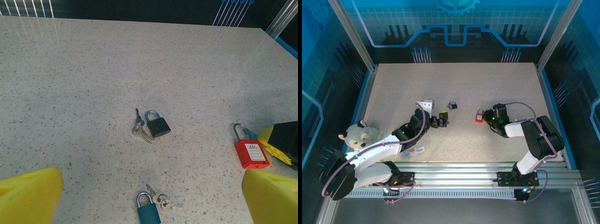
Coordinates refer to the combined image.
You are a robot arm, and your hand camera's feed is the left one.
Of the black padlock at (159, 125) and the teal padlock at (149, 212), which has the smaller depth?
The teal padlock
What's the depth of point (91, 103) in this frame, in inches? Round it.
13 in
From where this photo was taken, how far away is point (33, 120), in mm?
280 mm
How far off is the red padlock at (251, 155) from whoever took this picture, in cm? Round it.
30 cm
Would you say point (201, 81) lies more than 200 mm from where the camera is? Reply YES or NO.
YES
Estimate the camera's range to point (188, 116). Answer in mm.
347 mm
